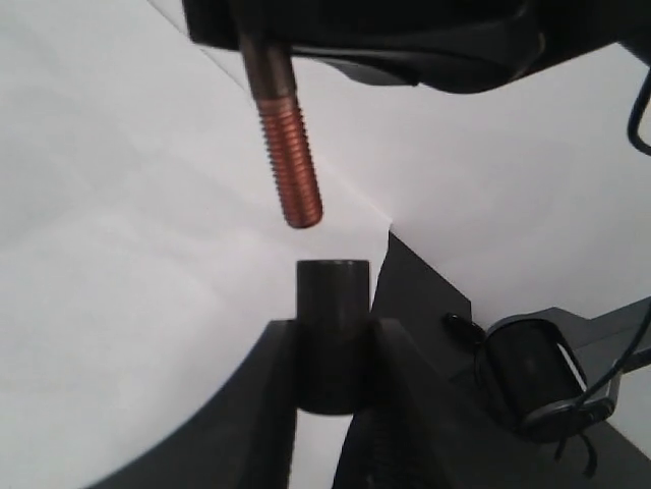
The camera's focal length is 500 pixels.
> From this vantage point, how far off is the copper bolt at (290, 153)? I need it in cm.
11.8 cm
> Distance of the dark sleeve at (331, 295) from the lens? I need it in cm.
11.3 cm
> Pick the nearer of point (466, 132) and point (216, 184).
point (216, 184)
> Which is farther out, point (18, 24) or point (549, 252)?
point (549, 252)
